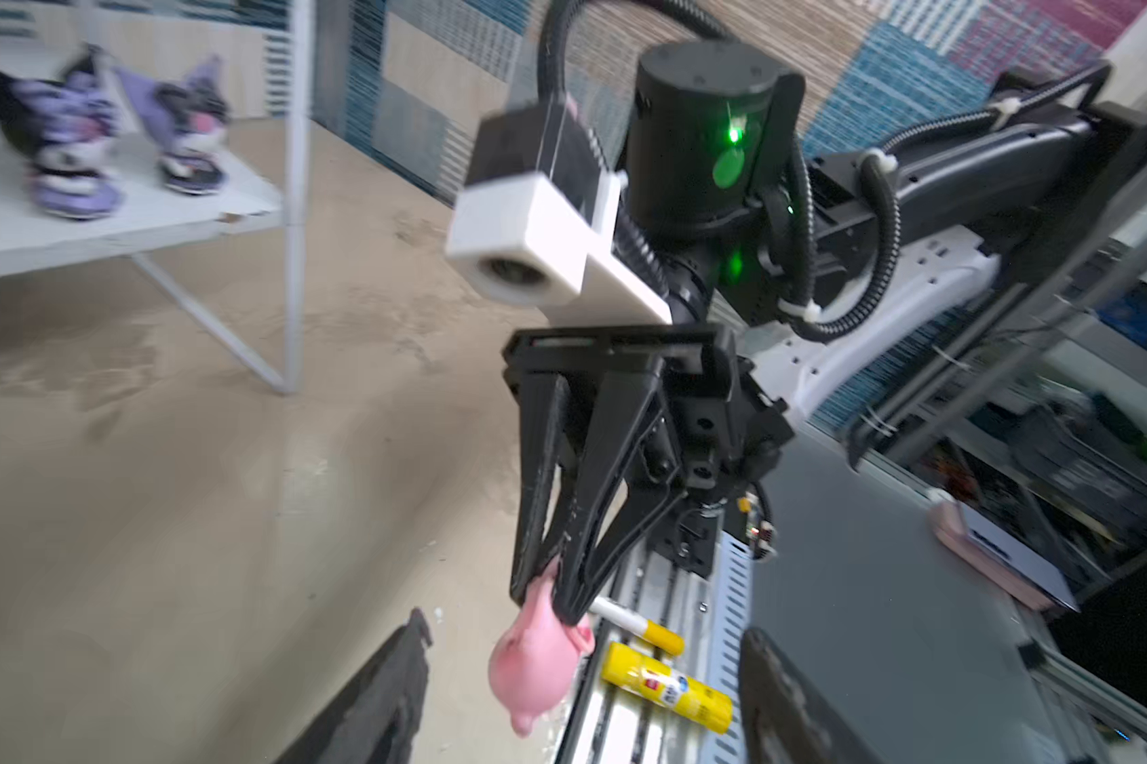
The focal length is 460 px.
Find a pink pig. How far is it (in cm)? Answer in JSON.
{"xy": [538, 651], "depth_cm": 13.8}
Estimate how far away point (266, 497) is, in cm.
33.0
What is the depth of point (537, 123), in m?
0.119
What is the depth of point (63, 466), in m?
0.291
